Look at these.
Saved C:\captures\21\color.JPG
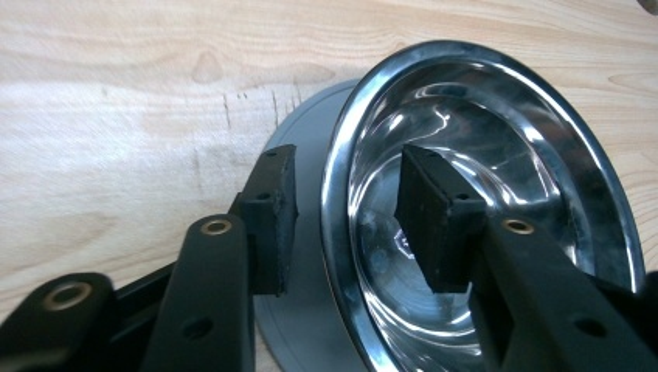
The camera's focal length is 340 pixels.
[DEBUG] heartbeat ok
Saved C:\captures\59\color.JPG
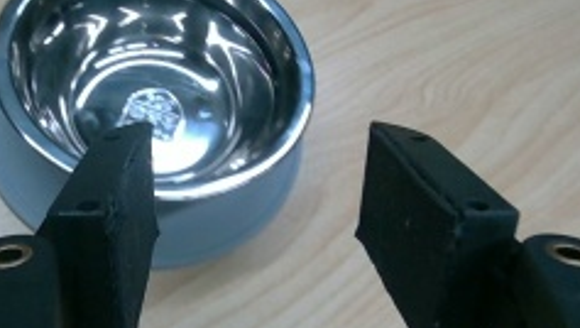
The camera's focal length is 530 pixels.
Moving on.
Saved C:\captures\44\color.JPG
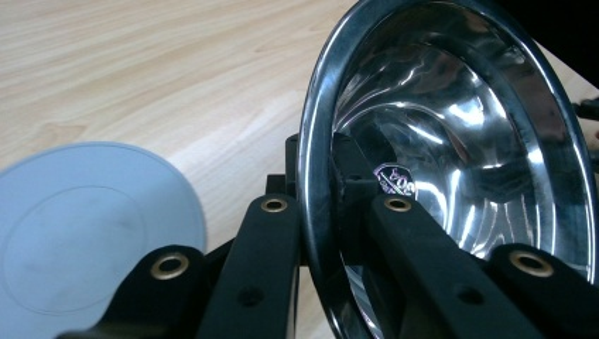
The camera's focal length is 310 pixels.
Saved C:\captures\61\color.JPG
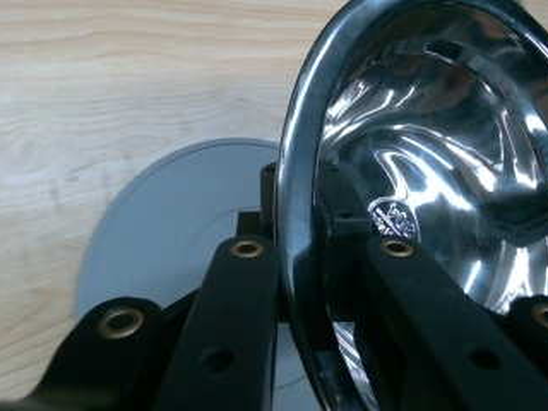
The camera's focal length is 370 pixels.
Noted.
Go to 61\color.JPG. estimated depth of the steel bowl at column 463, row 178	138 mm
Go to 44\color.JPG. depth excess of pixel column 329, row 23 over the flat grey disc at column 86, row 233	159 mm
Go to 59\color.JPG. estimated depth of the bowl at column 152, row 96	268 mm
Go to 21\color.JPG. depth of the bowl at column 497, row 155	157 mm
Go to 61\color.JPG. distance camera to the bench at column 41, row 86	169 mm
